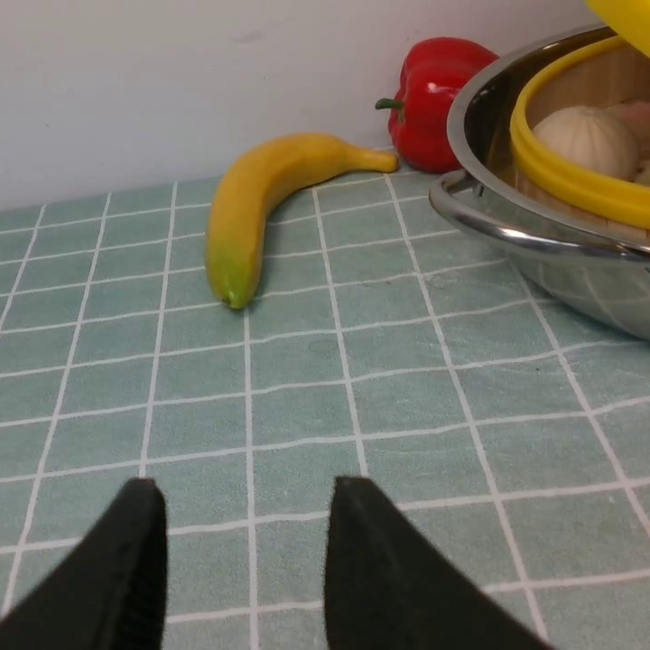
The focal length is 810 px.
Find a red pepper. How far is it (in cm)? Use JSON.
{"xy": [448, 60], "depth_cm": 48.2}
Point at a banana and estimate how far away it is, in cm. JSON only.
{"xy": [295, 161], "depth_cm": 50.1}
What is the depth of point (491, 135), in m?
0.419
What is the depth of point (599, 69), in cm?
43.8
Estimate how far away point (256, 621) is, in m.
0.280
